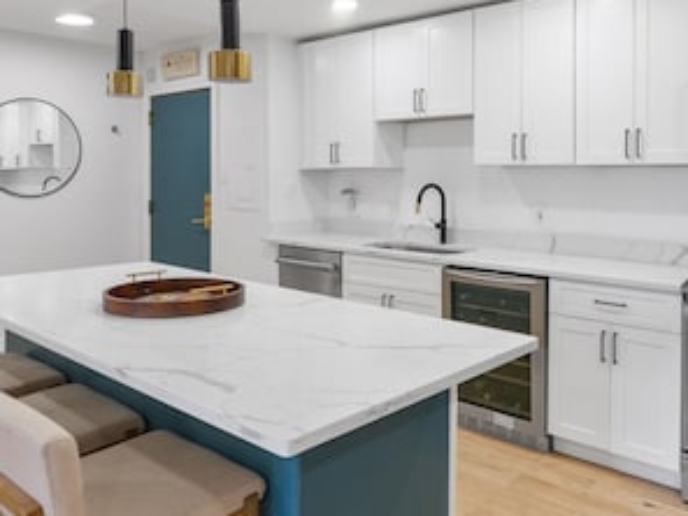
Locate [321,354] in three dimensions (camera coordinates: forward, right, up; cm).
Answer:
(182, -5, -25)

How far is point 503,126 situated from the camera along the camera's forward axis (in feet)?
11.8

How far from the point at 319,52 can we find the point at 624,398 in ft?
9.72

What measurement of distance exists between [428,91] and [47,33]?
276 cm

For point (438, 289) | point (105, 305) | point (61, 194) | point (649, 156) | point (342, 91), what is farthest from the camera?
point (61, 194)

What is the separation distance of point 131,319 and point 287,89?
2.87 m

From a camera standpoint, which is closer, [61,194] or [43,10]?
[43,10]

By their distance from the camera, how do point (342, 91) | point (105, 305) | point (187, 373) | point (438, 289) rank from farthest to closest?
point (342, 91) > point (438, 289) > point (105, 305) > point (187, 373)

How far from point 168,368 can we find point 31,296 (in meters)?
1.13

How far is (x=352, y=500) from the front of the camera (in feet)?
5.76

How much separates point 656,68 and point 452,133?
4.80 ft

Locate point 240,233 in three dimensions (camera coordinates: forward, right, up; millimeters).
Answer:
(4849, -720, 198)

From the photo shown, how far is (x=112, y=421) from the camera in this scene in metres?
2.06

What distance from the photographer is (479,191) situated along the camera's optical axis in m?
4.11

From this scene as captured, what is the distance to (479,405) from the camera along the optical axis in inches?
140

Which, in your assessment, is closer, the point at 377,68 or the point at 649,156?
the point at 649,156

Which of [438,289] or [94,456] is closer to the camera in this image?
[94,456]

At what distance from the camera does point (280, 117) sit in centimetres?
466

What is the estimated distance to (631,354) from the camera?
293 centimetres

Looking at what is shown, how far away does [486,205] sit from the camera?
4084 mm

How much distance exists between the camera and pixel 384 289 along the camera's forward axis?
3902 mm

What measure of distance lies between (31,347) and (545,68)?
108 inches

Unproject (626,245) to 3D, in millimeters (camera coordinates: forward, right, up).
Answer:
(3444, 1500, 76)
